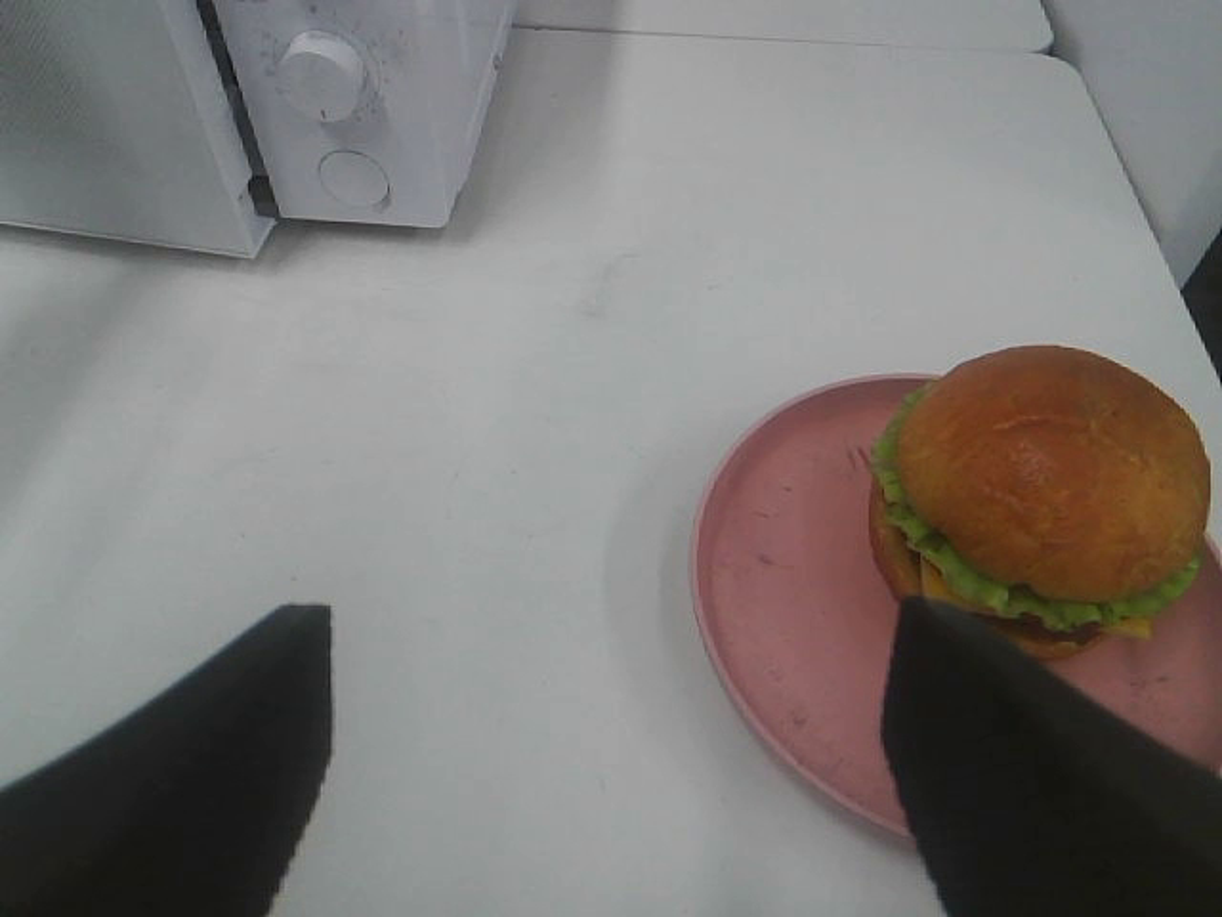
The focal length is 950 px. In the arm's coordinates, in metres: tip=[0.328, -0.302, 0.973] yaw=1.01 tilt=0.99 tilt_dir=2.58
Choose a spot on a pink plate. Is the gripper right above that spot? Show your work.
Pink plate: at (793, 593)
Going straight down, the gripper lands: below the picture
Gap right in the picture ~ 0.084 m
Gap up in the picture ~ 0.125 m
Picture right, in the arm's axes = (cos(yaw), sin(yaw)) = (cos(1.01), sin(1.01)) = (0.532, 0.847)
Picture up, in the arm's axes = (-sin(yaw), cos(yaw)) = (-0.847, 0.532)
Move = gap right * picture right + gap up * picture up = 0.084 * (0.532, 0.847) + 0.125 * (-0.847, 0.532) = (-0.061, 0.138) m
Target = tip + move = (0.328, -0.302) + (-0.061, 0.138) = (0.267, -0.164) m
Distance to move = sqrt((-0.061)**2 + 0.138**2) = 0.151 m
Lined up (within 0.02 m)? 0.151 >= 0.02, so no
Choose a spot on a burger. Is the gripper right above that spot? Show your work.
Burger: at (1041, 493)
Going straight down, the gripper lands: below the picture
Gap right in the picture ~ 0.140 m
Gap up in the picture ~ 0.112 m
Picture right, in the arm's axes = (cos(yaw), sin(yaw)) = (cos(1.01), sin(1.01)) = (0.532, 0.847)
Picture up, in the arm's axes = (-sin(yaw), cos(yaw)) = (-0.847, 0.532)
Move = gap right * picture right + gap up * picture up = 0.140 * (0.532, 0.847) + 0.112 * (-0.847, 0.532) = (-0.020, 0.178) m
Target = tip + move = (0.328, -0.302) + (-0.020, 0.178) = (0.308, -0.124) m
Distance to move = sqrt((-0.020)**2 + 0.178**2) = 0.179 m
Lined up (within 0.02 m)? 0.179 >= 0.02, so no
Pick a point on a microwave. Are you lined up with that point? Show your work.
Microwave: at (363, 96)
Going straight down, the gripper lands: below the picture
Gap right in the picture ~ -0.110 m
Gap up in the picture ~ 0.349 m
Picture right, in the arm's axes = (cos(yaw), sin(yaw)) = (cos(1.01), sin(1.01)) = (0.532, 0.847)
Picture up, in the arm's axes = (-sin(yaw), cos(yaw)) = (-0.847, 0.532)
Move = gap right * picture right + gap up * picture up = -0.110 * (0.532, 0.847) + 0.349 * (-0.847, 0.532) = (-0.354, 0.092) m
Target = tip + move = (0.328, -0.302) + (-0.354, 0.092) = (-0.026, -0.210) m
Distance to move = sqrt((-0.354)**2 + 0.092**2) = 0.366 m
Lined up (within 0.02 m)? 0.366 >= 0.02, so no
